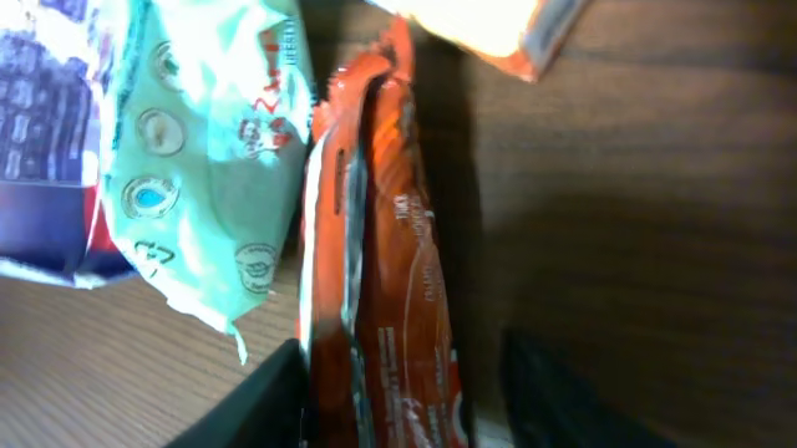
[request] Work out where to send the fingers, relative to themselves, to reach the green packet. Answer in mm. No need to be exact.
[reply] left 51, up 43, forward 34
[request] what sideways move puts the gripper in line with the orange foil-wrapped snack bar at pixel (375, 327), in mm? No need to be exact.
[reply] left 4
